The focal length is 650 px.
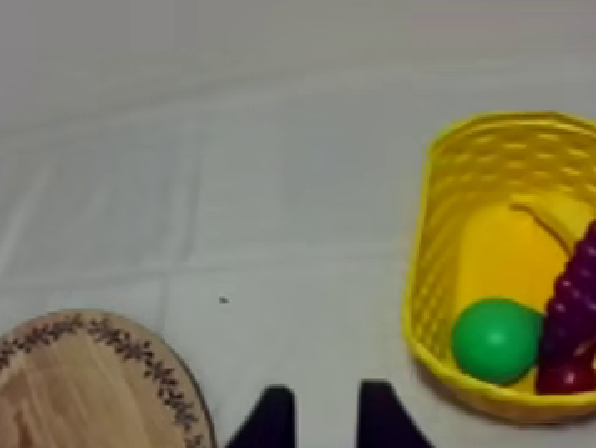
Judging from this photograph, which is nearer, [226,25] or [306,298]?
[306,298]

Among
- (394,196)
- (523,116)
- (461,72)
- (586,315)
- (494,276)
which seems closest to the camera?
(586,315)

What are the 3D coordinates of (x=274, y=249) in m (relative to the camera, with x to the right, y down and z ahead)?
(-0.020, 0.023, 0.571)

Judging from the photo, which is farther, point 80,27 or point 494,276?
point 80,27

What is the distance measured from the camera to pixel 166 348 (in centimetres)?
53.4

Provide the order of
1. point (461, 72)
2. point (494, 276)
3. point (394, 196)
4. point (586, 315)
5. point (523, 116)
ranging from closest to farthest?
point (586, 315) < point (523, 116) < point (494, 276) < point (394, 196) < point (461, 72)

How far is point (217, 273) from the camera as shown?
572 millimetres

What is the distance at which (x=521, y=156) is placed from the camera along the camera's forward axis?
489 millimetres

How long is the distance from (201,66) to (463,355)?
40.7 centimetres

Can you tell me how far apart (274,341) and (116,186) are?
0.25m

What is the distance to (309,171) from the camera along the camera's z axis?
60.5cm

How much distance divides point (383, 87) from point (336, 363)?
286mm

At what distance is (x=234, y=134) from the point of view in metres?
0.65

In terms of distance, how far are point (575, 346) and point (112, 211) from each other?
45.0 centimetres

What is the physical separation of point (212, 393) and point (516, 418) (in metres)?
0.24

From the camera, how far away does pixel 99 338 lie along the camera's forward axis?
1.832 ft

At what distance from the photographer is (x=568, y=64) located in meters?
0.61

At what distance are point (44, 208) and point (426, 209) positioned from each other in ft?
1.40

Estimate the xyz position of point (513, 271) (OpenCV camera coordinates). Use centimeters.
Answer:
(17.3, 3.8, 50.2)

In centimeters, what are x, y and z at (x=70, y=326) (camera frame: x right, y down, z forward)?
(-21.2, 9.3, 57.2)

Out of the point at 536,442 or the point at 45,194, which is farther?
the point at 45,194

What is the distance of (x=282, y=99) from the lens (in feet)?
2.16

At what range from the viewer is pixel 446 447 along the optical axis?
0.45 meters
